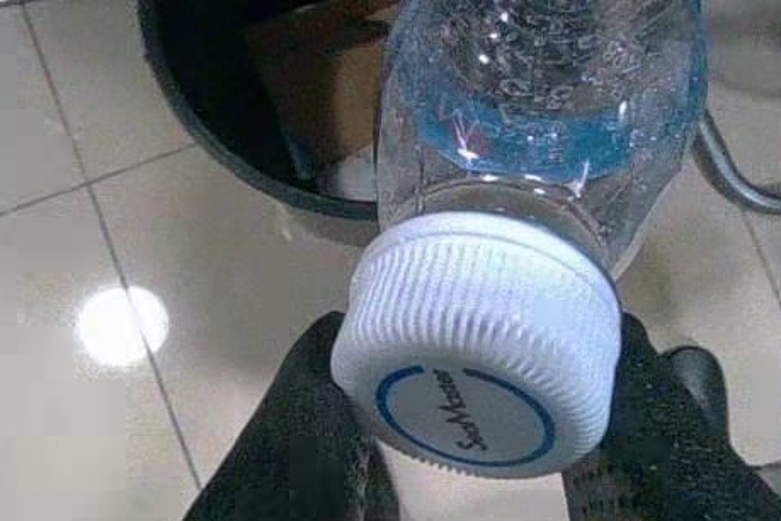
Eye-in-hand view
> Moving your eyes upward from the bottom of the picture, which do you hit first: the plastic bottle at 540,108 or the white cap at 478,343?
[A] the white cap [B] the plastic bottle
A
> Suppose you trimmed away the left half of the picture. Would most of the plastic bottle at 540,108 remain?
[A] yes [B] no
A
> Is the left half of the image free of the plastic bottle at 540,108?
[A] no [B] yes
B
